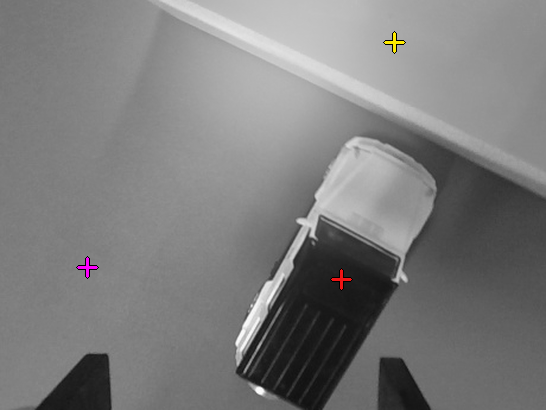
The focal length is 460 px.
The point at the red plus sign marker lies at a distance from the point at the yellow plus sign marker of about 4.8 inches.
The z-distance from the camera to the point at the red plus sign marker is 7.8 inches.
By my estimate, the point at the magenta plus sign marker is 10.1 inches from the camera.
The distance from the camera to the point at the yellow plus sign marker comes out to 8.9 inches.
